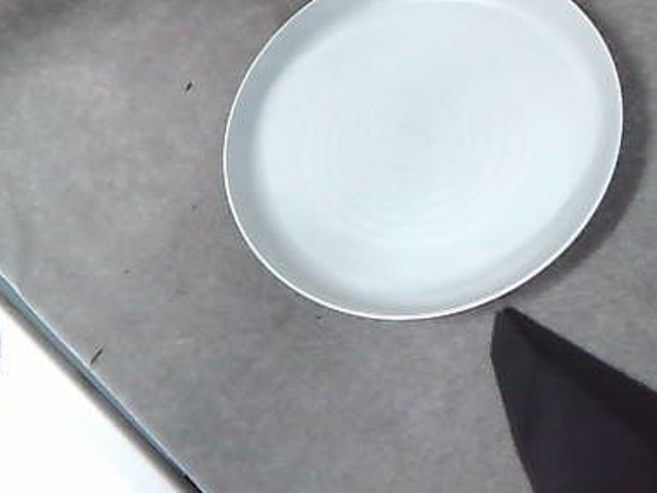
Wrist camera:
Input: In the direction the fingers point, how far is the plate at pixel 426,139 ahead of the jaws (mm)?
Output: 244 millimetres
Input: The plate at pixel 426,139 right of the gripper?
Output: yes
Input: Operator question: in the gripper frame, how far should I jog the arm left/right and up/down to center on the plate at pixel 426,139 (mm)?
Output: right by 86 millimetres, down by 58 millimetres
